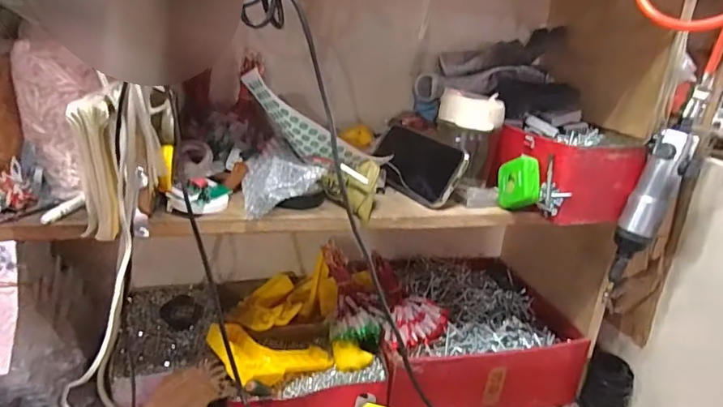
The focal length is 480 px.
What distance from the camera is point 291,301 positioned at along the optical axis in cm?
74.5

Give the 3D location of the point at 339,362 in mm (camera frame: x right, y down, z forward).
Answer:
(-30, 213, 652)

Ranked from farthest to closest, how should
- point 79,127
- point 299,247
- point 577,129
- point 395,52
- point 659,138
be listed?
point 299,247 > point 395,52 > point 577,129 > point 659,138 > point 79,127

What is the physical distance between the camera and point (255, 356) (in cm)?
62.4

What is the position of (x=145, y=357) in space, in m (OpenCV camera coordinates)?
(-0.285, 0.204, 0.640)

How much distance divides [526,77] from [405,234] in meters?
0.342

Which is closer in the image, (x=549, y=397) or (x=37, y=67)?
(x=37, y=67)

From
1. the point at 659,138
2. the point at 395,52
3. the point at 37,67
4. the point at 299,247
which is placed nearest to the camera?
the point at 37,67

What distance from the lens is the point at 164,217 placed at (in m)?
0.492

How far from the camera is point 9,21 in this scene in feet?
1.570

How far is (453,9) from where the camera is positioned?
68.0 cm

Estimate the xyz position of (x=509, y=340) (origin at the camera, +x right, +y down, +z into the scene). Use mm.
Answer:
(213, 197, 697)

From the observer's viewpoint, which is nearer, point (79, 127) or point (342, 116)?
point (79, 127)

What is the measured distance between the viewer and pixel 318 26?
0.676 meters

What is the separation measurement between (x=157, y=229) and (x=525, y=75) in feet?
1.752

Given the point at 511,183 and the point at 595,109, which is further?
the point at 595,109

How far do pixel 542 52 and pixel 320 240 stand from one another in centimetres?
46.1

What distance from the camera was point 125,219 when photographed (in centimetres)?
45.2

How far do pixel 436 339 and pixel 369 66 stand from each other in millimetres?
403

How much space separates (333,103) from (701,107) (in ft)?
1.516

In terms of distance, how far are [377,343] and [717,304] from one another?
40.8cm

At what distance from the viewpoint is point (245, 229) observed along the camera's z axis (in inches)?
19.65

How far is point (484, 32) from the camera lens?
72.9 centimetres
